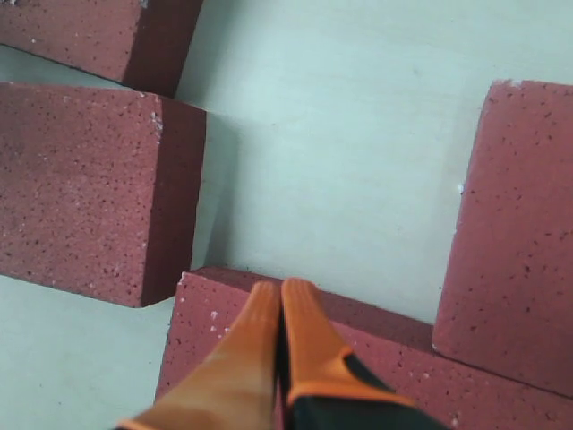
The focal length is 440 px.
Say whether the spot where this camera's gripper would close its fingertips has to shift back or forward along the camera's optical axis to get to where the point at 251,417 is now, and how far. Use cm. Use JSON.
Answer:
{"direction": "back", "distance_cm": 6.0}

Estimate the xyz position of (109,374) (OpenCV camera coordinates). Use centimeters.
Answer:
(-12.0, 12.2, 30.5)

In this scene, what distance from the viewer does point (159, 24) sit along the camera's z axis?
258mm

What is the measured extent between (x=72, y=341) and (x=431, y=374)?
9.86 inches

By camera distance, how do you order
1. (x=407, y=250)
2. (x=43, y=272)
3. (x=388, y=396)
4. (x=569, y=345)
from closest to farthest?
(x=388, y=396)
(x=569, y=345)
(x=407, y=250)
(x=43, y=272)

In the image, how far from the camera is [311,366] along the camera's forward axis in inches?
3.00

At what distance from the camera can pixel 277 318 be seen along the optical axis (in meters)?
0.09

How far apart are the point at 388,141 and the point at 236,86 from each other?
10.1 centimetres

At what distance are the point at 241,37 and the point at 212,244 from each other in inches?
5.16

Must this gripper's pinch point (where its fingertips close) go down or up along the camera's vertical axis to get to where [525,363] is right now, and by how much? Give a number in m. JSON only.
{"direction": "down", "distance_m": 0.034}

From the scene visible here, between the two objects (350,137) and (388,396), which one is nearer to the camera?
(388,396)

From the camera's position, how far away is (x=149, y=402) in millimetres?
294

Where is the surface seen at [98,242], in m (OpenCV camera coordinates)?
(-0.105, 0.026, 0.250)

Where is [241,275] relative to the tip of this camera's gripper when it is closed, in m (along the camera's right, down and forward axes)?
(-0.024, 0.013, 0.129)

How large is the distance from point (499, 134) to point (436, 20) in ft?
0.29

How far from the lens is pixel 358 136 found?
0.821 ft

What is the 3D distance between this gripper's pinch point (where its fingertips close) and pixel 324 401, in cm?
5.5

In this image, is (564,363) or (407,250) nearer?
(564,363)

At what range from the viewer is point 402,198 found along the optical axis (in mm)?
242

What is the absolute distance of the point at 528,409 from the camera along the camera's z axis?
0.17m

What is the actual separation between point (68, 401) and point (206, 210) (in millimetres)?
176

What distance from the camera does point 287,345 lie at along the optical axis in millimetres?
92

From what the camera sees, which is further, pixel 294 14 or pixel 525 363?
pixel 294 14

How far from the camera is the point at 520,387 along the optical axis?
0.17 meters

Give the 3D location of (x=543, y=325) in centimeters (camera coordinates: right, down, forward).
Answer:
(10.1, 5.1, 17.4)

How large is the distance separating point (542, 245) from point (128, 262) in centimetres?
19.9

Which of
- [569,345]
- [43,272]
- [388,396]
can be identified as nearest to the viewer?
[388,396]
